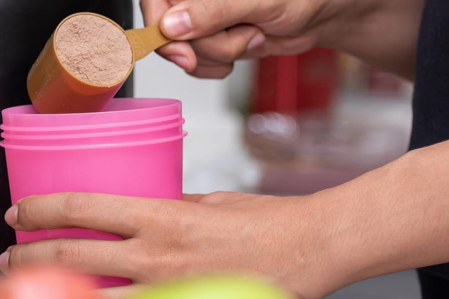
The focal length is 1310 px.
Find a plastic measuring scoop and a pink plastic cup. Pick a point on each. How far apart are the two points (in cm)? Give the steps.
Plastic measuring scoop: at (70, 84), depth ≈ 73.8 cm
Pink plastic cup: at (94, 164), depth ≈ 71.5 cm
Difference across the image ≈ 4.7 cm
Depth difference = 73.8 - 71.5 = 2.3 cm
Straight-line distance = sqrt(difference across the image^2 + depth difference^2) = sqrt(4.7^2 + 2.3^2) = 5.2 cm
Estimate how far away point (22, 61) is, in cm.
78.2
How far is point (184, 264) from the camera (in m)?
0.695
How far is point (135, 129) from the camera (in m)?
0.720
